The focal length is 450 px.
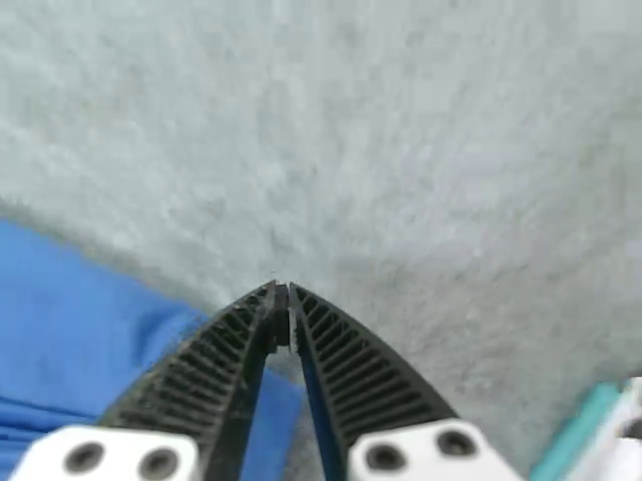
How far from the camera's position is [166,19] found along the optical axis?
5.54 inches

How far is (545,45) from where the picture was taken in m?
0.148

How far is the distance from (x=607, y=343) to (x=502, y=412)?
0.044 metres

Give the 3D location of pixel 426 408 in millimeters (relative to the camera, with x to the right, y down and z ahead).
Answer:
(21, 33, 87)

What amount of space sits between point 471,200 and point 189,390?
10.8cm

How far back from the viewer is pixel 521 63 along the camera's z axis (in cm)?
14.8

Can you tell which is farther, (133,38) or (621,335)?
(621,335)

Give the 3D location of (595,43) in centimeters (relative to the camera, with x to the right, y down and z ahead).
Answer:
(9.1, -6.3, 14.8)

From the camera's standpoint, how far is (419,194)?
0.151 m

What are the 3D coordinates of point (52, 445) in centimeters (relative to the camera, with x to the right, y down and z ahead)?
(-4.3, 3.4, 7.4)

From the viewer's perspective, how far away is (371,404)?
3.48 inches

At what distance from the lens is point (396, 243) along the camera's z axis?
0.153 m

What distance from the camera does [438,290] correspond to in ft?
0.510

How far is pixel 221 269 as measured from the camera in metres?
0.151

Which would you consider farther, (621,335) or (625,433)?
(621,335)

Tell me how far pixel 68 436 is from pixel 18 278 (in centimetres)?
8.9

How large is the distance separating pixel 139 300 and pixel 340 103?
91mm

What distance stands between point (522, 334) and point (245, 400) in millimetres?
106

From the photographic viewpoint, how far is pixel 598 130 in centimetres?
15.2

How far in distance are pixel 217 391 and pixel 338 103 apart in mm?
96
